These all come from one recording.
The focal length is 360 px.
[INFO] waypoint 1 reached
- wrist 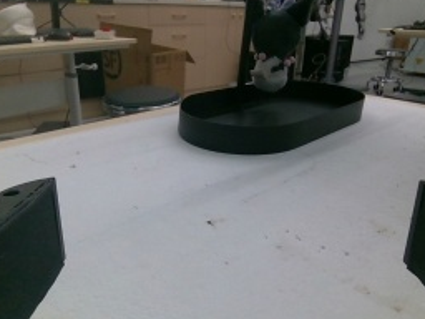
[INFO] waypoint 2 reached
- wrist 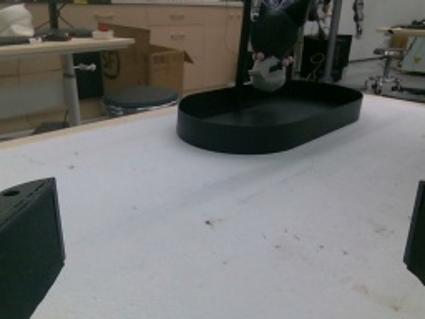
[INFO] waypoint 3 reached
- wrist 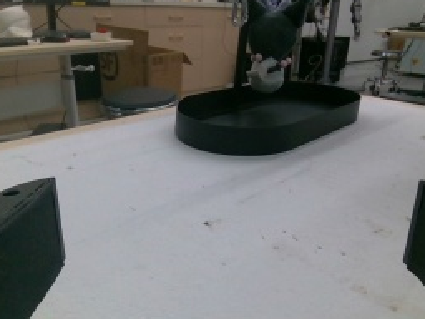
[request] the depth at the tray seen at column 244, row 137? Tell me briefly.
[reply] About 362 millimetres from the camera.
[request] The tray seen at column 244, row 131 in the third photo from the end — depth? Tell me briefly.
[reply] It's roughly 359 millimetres from the lens.
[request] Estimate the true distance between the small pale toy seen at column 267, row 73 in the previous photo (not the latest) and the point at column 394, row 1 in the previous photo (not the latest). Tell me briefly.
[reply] It comes to 4148 millimetres.
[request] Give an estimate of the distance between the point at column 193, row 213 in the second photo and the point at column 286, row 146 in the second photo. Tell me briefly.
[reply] Roughly 159 millimetres in a straight line.
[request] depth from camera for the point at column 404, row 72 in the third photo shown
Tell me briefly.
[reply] That's 4098 millimetres.
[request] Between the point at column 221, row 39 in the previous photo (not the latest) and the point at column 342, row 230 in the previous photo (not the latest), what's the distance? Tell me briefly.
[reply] The distance is about 3167 millimetres.
